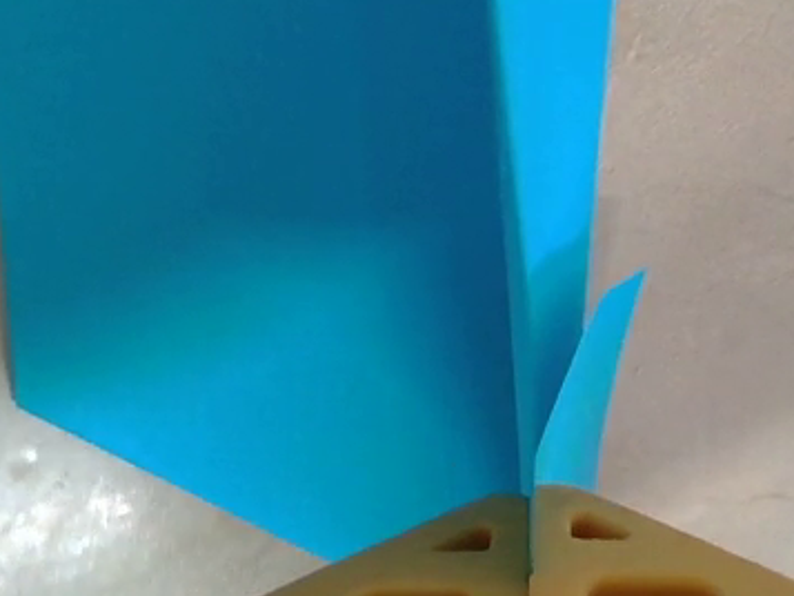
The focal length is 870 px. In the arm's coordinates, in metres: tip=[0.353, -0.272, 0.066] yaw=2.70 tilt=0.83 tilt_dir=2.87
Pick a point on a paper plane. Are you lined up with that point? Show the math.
Paper plane: pixel (261, 130)
Going straight down, the gripper lands at: (304, 389)
Error right in the picture ≈ -0.001 m
Error up in the picture ≈ 0.038 m
Picture right, in the arm's axes = (cos(yaw), sin(yaw)) = (cos(2.70), sin(2.70)) = (-0.904, 0.427)
Picture up, in the arm's axes = (-sin(yaw), cos(yaw)) = (-0.427, -0.904)
Move = error right · picture right + error up · picture up = -0.001 · (-0.904, 0.427) + 0.038 · (-0.427, -0.904) = (-0.015, -0.035) m
Target = tip + move = (0.353, -0.272) + (-0.015, -0.035) = (0.338, -0.307) m
Distance to move = √((-0.015)² + (-0.035)²) = 0.038 m
Lined up (within 0.02 m)? 0.038 ≥ 0.02, so no
